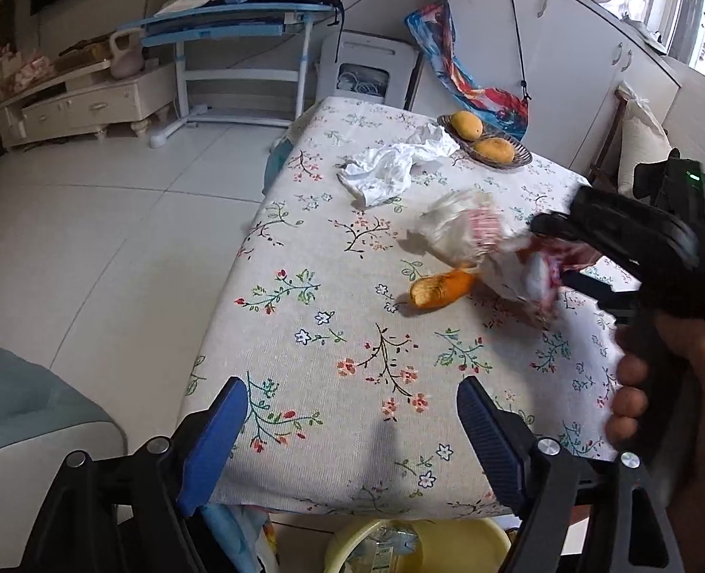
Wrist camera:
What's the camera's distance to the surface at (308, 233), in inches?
9.0 inches.
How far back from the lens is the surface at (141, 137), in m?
1.108 metres.
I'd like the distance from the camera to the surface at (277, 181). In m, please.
0.267 metres.
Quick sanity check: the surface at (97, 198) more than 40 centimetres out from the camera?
Yep.
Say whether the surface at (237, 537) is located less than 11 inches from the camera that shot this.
Yep.
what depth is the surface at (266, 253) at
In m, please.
0.208 metres.
